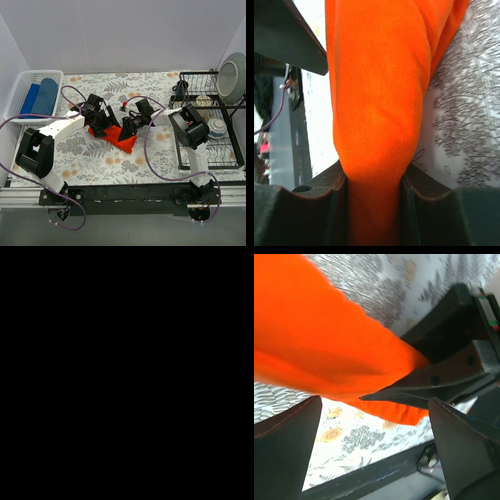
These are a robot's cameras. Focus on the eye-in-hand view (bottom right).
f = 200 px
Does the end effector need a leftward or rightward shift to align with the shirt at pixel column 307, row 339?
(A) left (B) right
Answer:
A
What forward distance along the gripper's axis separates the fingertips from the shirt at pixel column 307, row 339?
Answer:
12 millimeters
